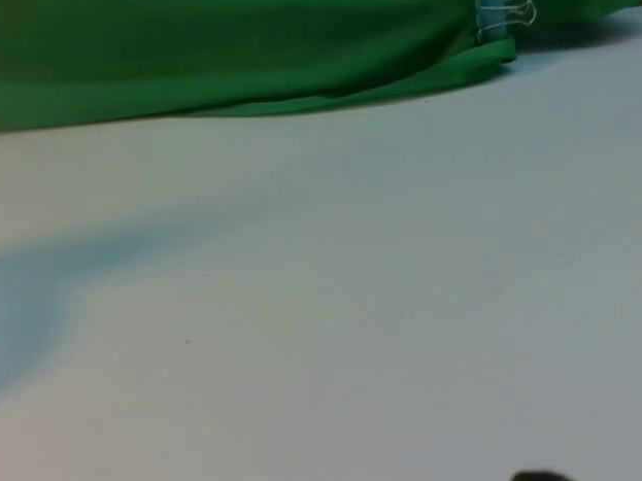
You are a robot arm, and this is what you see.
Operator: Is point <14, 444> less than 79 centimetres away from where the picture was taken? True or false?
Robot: True
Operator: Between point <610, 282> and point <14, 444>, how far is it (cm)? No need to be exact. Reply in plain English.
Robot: Straight line: 28 centimetres.
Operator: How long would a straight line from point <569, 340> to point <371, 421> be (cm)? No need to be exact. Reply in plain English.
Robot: Looks like 10 centimetres.
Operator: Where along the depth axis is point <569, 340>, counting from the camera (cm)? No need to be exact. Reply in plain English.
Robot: 41 centimetres from the camera.
